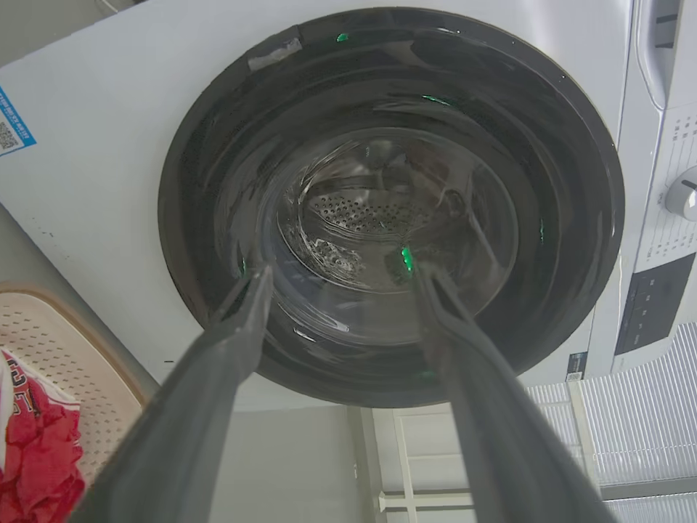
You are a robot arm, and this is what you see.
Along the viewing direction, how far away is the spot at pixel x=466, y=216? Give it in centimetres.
41.7 centimetres
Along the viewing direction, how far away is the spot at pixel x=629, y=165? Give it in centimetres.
36.4 centimetres
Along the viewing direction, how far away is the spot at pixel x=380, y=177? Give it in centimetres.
40.9 centimetres
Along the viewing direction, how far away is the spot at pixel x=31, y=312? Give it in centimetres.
37.3 centimetres
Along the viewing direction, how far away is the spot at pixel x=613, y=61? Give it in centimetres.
30.5 centimetres
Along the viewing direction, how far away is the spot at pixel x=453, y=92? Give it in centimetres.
29.5 centimetres
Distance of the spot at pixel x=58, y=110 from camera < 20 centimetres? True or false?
false
